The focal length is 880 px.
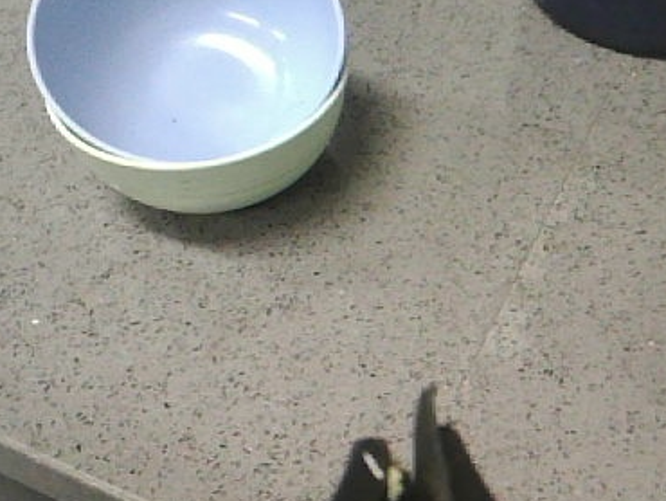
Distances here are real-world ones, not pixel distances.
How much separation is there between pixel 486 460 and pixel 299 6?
0.737 ft

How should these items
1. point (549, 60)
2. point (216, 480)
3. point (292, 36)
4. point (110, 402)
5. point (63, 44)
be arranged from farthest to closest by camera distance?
point (549, 60)
point (292, 36)
point (63, 44)
point (110, 402)
point (216, 480)

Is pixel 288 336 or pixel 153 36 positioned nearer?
pixel 288 336

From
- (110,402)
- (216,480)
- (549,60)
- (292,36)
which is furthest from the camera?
(549,60)

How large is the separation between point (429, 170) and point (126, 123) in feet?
0.462

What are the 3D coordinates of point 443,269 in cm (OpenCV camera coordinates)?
(4.8, 0.8, 38.2)

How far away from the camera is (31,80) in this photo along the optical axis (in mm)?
496

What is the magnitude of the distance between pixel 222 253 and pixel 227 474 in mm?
110

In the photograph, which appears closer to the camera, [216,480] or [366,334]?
[216,480]

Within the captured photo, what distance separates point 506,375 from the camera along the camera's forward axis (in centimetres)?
34.3

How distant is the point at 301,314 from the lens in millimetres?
373

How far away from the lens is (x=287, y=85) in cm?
43.6

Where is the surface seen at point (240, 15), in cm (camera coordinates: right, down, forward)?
(-4.5, -11.4, 43.8)

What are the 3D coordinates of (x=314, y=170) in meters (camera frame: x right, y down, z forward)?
(-0.009, -0.039, 0.432)

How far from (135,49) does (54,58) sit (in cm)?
4.6

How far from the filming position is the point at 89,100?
39.8 cm

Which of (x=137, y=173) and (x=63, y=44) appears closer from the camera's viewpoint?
(x=137, y=173)

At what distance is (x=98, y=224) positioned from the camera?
420 millimetres

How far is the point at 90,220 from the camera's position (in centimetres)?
42.2

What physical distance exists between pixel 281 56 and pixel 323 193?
0.074m

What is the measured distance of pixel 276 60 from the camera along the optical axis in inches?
17.48

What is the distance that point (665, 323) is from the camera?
1.160 feet

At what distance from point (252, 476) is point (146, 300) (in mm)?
100
